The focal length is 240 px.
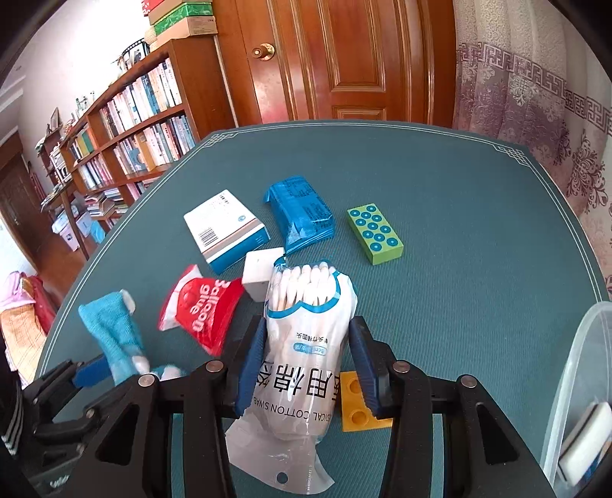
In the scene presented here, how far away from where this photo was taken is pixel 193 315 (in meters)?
0.160

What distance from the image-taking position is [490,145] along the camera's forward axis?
0.308 m

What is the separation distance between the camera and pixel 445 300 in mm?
159

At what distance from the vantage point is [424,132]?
1.149 ft

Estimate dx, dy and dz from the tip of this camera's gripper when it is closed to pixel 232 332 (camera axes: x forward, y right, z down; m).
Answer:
(0.043, -0.060, 0.021)

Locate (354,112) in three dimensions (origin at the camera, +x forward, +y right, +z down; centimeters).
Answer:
(70.2, 16.8, -52.0)

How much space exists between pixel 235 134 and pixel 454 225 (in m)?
0.485

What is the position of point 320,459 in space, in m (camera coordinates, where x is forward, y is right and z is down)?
(0.105, 0.008, 0.122)

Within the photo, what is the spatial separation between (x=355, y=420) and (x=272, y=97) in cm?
94.8

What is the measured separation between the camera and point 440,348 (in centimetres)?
13.8

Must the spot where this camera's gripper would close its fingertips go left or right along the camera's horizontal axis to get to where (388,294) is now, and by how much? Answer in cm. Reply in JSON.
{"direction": "right", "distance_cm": 6.2}

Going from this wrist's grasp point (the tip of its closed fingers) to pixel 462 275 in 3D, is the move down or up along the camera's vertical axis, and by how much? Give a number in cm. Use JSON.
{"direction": "up", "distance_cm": 2.3}

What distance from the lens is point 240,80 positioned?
0.692 m

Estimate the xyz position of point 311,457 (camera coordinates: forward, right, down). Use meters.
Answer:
(0.072, 0.002, 0.082)

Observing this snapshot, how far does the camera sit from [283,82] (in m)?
0.669

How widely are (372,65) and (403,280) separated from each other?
76.6 cm

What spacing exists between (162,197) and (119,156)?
3.591 feet

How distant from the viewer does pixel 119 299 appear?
0.417 feet

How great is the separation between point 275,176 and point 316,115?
1.994ft

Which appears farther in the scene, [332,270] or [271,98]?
[271,98]

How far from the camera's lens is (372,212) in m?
0.211

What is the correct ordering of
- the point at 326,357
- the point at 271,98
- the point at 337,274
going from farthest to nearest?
the point at 271,98 → the point at 337,274 → the point at 326,357

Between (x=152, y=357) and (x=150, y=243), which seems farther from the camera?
(x=150, y=243)

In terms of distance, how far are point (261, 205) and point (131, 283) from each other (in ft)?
0.624

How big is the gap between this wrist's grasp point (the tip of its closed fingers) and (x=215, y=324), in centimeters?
7.2

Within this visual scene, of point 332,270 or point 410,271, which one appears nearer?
point 332,270

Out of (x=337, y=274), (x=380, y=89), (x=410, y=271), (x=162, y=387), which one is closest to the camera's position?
(x=162, y=387)
